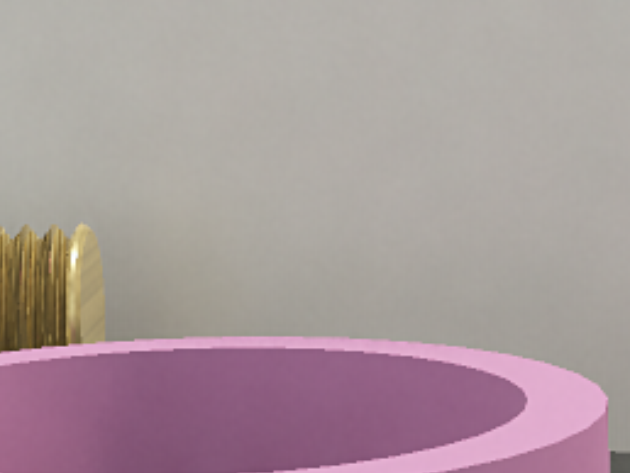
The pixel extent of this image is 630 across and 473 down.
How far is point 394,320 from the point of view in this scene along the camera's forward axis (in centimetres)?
36.1

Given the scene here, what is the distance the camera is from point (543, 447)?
24.2cm

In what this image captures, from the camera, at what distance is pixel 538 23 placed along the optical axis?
34.9cm

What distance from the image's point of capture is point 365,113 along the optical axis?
1.175ft
